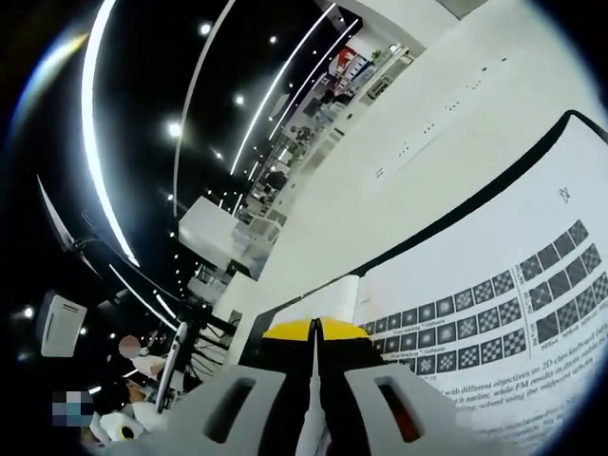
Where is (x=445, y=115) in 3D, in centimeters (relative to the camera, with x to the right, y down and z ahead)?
(12.7, -11.2, 13.6)

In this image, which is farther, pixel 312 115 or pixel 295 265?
pixel 312 115

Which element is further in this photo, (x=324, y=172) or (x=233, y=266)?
(x=233, y=266)

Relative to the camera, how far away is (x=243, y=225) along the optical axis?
12.214 feet

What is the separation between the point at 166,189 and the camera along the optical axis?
311.2 centimetres

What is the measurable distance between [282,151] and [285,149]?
88 millimetres

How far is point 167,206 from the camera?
11.188 ft

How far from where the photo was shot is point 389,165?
196 millimetres

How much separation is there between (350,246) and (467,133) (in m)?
0.140

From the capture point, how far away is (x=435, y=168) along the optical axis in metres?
0.120

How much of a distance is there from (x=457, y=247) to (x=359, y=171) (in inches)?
9.12

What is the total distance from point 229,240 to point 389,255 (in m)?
4.349

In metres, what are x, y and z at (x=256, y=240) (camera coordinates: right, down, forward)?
(-0.976, 0.146, 3.496)

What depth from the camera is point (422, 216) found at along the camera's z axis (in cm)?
11.2

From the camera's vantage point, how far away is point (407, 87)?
0.994 ft

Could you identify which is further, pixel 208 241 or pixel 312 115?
pixel 312 115

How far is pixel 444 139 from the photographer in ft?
0.408

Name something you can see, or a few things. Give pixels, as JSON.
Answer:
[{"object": "printed page", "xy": [494, 314]}]
